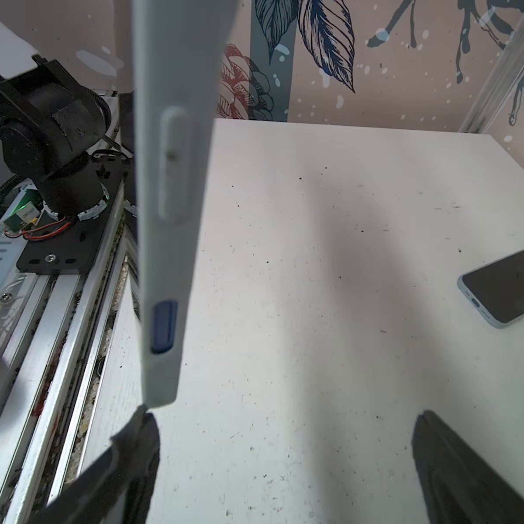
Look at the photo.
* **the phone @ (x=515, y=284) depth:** 388 mm
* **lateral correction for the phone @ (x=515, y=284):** Right
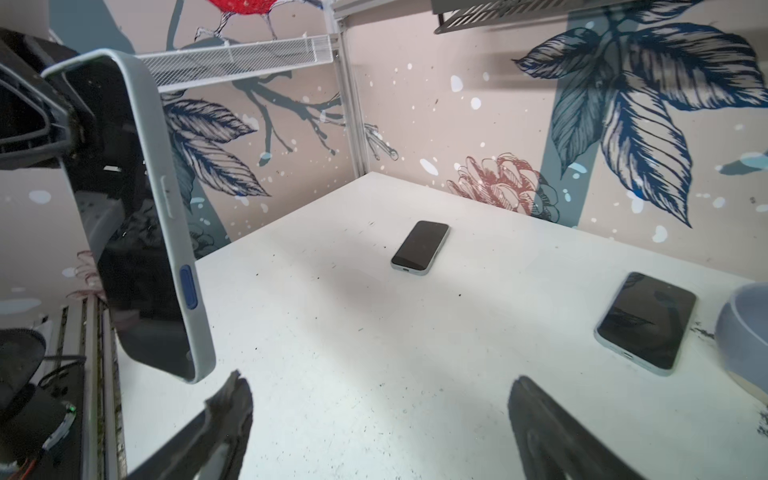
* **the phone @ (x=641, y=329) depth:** 335 mm
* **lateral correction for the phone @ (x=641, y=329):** Right
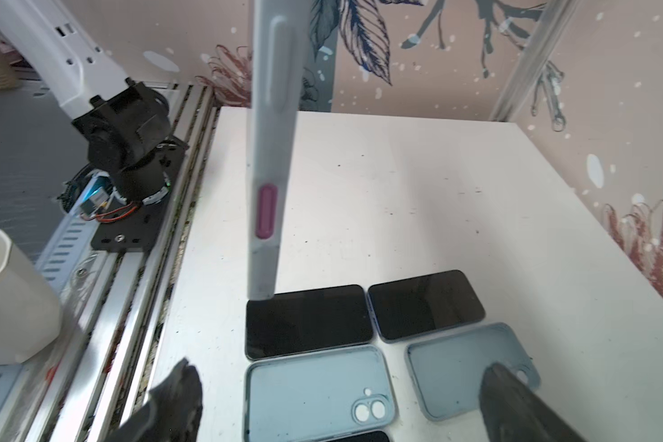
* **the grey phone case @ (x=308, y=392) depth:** 314 mm
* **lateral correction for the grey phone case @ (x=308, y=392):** Left
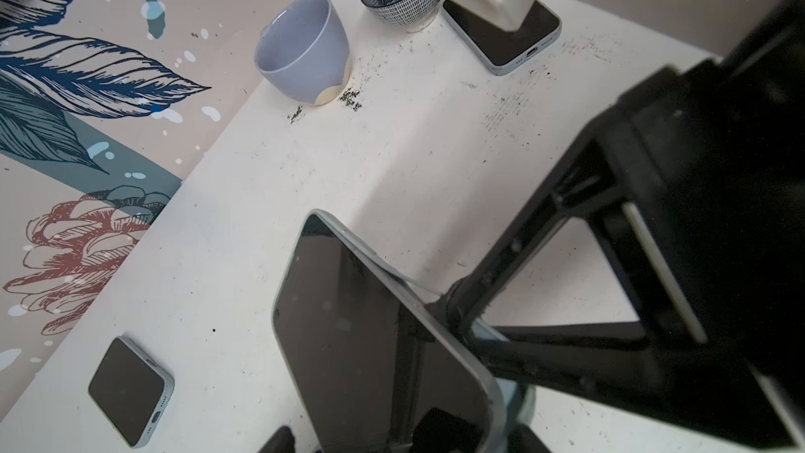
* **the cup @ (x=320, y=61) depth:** 373 mm
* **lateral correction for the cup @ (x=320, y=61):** Left
